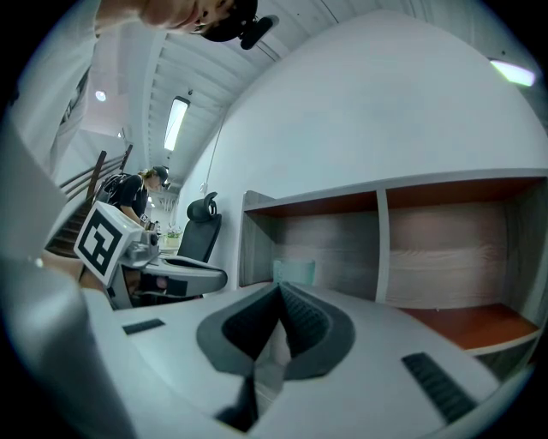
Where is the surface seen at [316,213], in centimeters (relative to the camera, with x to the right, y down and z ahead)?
(10.1, -0.9, 32.4)

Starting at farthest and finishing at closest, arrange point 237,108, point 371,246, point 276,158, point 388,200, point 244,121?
point 237,108, point 244,121, point 276,158, point 371,246, point 388,200

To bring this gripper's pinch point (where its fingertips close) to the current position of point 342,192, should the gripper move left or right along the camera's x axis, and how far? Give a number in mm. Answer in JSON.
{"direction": "right", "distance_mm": 100}

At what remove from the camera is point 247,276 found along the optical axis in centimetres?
33.0

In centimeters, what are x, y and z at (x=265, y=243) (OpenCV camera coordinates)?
(-3.7, 8.0, 38.6)

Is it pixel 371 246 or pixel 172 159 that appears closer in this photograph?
pixel 371 246

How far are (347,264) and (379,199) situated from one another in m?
0.187

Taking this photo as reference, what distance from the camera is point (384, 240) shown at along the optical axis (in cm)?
12.6

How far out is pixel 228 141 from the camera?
38.19 inches

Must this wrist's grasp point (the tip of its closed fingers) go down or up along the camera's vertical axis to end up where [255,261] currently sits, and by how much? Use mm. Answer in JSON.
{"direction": "down", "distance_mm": 74}

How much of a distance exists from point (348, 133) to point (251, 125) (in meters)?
0.667

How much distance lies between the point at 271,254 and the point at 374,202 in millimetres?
318

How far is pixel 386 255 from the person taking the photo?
121 mm

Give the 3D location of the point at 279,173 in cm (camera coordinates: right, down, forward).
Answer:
(0.9, -16.4, 46.8)

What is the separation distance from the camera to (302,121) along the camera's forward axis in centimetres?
42.7

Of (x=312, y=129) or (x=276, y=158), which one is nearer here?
(x=312, y=129)

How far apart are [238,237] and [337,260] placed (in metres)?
0.453

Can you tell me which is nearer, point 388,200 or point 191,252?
point 388,200

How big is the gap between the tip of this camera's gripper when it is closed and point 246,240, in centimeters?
24.3

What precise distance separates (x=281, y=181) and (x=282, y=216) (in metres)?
0.139

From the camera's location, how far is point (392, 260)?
0.669 ft

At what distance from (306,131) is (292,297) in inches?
19.63

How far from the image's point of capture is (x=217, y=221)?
0.594 m

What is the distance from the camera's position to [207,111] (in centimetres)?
139.9

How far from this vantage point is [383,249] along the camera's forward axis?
4.92 inches

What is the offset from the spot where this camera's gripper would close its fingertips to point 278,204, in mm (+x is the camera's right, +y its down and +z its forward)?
(10, -79, 150)

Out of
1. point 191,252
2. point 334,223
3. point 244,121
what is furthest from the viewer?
point 244,121
